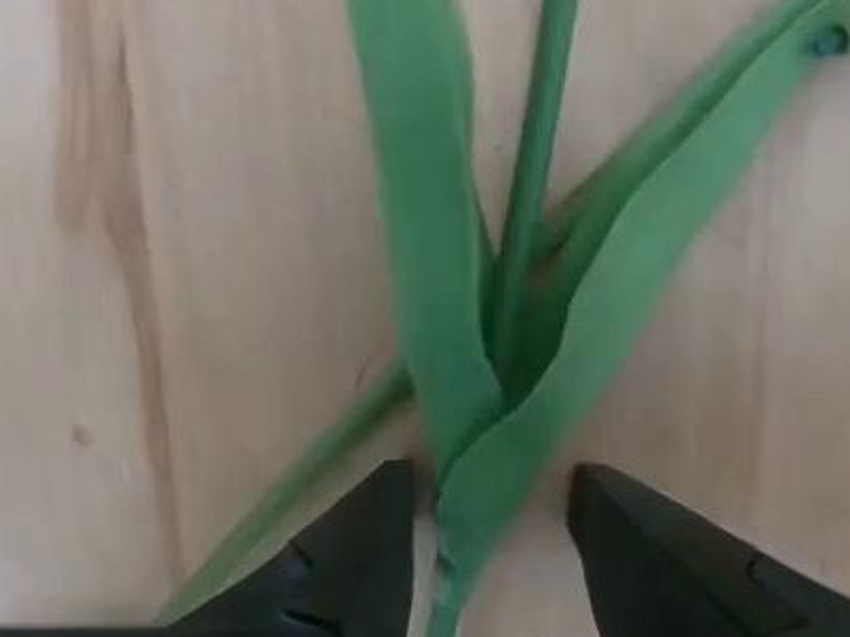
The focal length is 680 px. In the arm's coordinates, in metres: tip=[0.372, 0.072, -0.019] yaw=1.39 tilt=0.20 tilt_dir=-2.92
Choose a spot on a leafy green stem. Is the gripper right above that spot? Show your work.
Leafy green stem: at (479, 437)
Spot straight below the gripper: (506, 485)
Offset right in the picture ≈ -0.004 m
Offset up in the picture ≈ 0.010 m
Picture right, in the arm's axes = (cos(yaw), sin(yaw)) = (cos(1.39), sin(1.39)) = (0.180, 0.984)
Picture up, in the arm's axes = (-sin(yaw), cos(yaw)) = (-0.984, 0.180)
Move = offset right · picture right + offset up · picture up = -0.004 · (0.180, 0.984) + 0.010 · (-0.984, 0.180) = (-0.011, -0.002) m
Target = tip + move = (0.372, 0.072) + (-0.011, -0.002) = (0.361, 0.070) m
Length of the move = √((-0.011)² + (-0.002)²) = 0.011 m
Lined up (within 0.02 m)? 0.011 < 0.02, so yes
